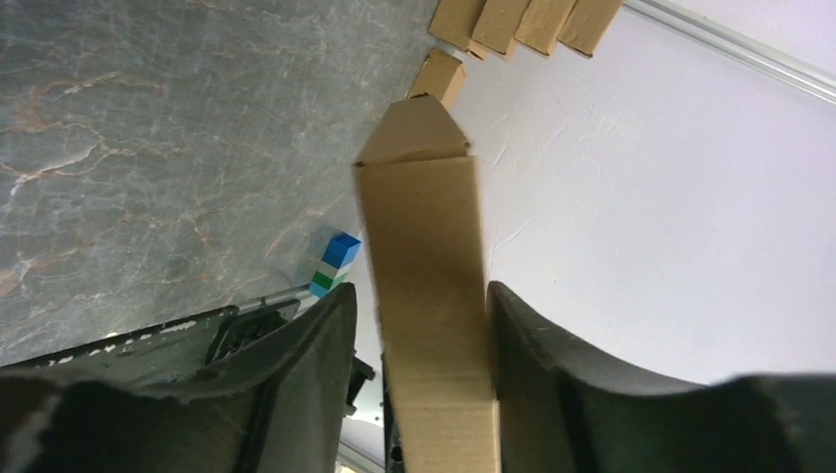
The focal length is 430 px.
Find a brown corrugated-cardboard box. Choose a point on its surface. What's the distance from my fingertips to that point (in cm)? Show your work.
Where the fingertips would meet: at (419, 291), depth ≈ 14.9 cm
Brown corrugated-cardboard box: at (416, 167), depth ≈ 10.4 cm
Ahead = object depth − fingertip depth = 10.4 − 14.9 = -4.5 cm
Right of the fingertips ≈ 0.0 cm
Down from the fingertips ≈ -3.6 cm
Distance = √(ahead² + right² + down²) = √((-4.5)² + 0.0² + (-3.6)²) = 5.8 cm
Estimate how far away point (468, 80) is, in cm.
82.4
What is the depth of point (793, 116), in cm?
74.2
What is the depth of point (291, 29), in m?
0.31
